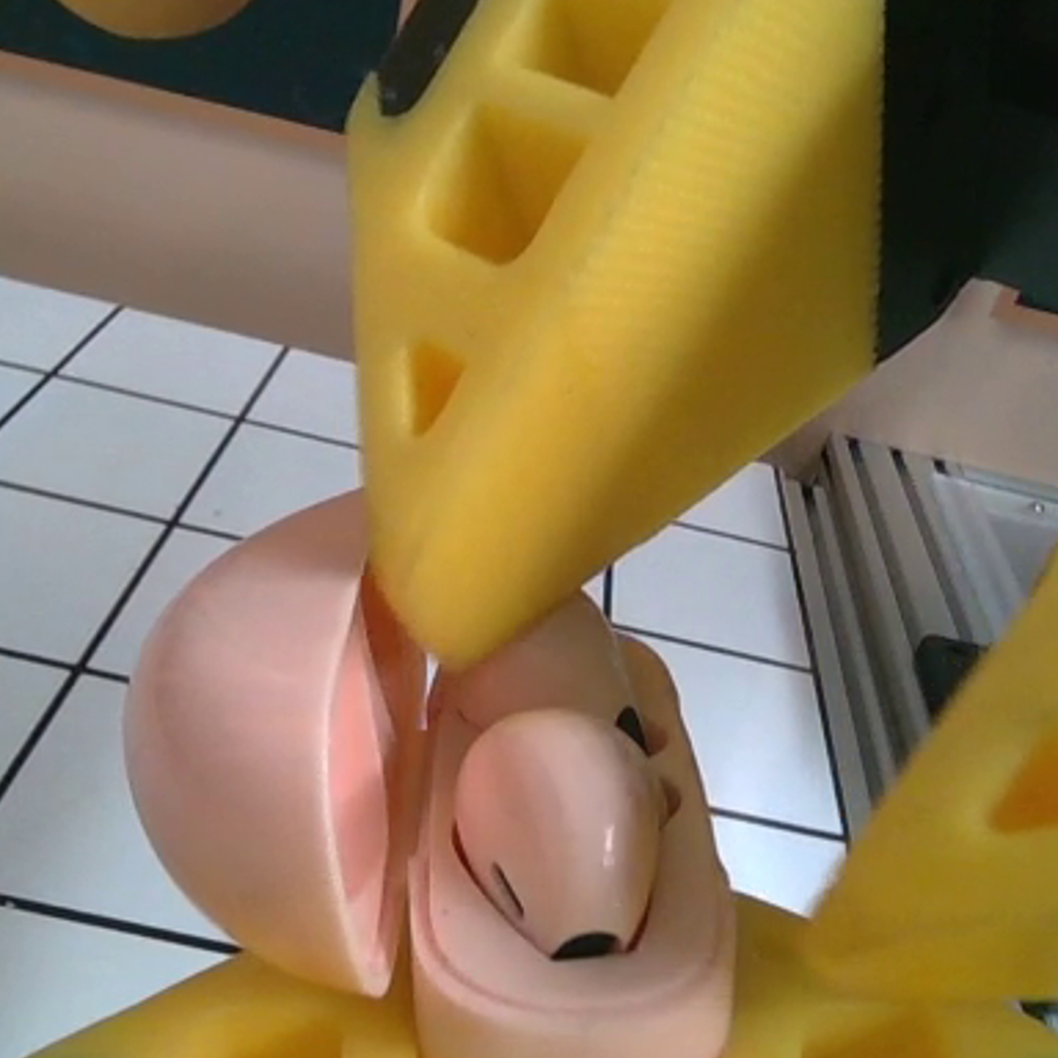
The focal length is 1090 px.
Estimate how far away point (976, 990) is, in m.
0.06
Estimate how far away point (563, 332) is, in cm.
7.0
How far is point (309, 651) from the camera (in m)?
0.07
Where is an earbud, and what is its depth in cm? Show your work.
Pixel: (557, 808)
Edge pixels: (560, 709), (560, 957)
Apparent span = 957 − 709 = 248 px
Real span ≈ 1.5 cm
Depth = focal length × real span ÷ apparent span = 1090 × 1.5 ÷ 248 = 6.6 cm
